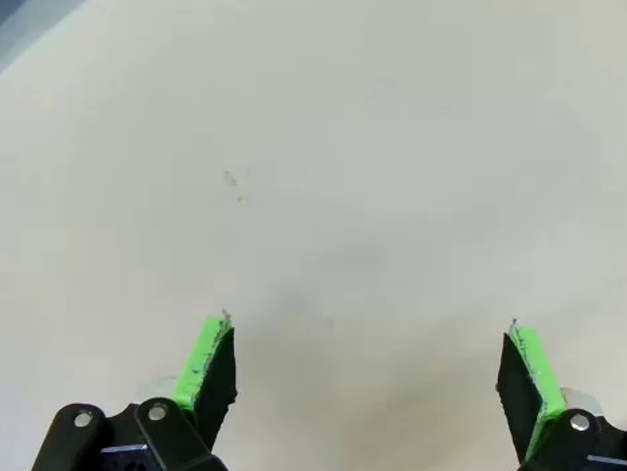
Q: Checking: how far is the surface at <66, 34> from my camera right now? (Unit: cm) Reply in plain English.
A: 29.3 centimeters.
Q: How far away from the viewer does the surface at <137, 70> sit? (Unit: cm) Reply in plain English.
A: It's about 27.6 centimeters away.
Q: What is the depth value of the surface at <167, 244>? (Unit: cm) Reply in plain English.
A: 26.3 centimeters.
Q: What's the depth to the surface at <357, 162>? (Unit: cm) Reply in plain English.
A: It's roughly 24.4 centimeters from the lens.
Q: How far is the surface at <320, 276> from where the picture was taken? (Unit: cm) Reply in plain English.
A: The surface at <320, 276> sits about 24.4 centimeters away.
